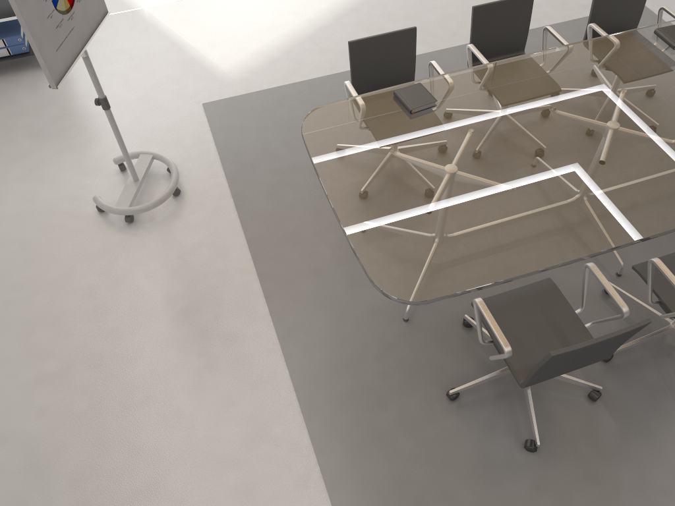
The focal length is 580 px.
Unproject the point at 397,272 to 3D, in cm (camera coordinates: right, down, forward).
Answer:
(25, 8, 241)

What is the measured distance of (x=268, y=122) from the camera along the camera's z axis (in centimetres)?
413

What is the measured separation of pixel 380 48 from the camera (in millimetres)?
3402

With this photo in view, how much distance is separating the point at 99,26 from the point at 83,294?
4.71 feet

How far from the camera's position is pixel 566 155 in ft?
9.25

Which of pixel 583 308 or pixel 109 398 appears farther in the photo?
pixel 109 398

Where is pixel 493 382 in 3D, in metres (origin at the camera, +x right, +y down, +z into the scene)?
(0.77, 0.64, 2.88)

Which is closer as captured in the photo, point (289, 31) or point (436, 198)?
point (436, 198)

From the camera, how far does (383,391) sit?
286cm

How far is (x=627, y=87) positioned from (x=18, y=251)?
3.57m

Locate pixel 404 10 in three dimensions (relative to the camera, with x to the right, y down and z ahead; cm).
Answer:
(57, -208, 501)

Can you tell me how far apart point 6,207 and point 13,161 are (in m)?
0.43

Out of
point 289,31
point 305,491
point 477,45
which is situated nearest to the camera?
point 305,491

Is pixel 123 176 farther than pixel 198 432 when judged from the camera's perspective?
Yes

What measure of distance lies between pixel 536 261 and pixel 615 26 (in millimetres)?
2333

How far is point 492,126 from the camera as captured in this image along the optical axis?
9.72ft

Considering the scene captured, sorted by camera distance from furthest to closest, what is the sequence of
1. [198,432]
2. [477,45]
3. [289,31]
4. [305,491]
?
[289,31], [477,45], [198,432], [305,491]

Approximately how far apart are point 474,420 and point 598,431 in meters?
0.57

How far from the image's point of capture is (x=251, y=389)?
2888mm

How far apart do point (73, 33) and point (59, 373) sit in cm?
168

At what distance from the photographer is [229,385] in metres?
2.91

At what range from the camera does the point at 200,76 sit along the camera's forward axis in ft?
14.7

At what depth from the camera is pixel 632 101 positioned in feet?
10.0
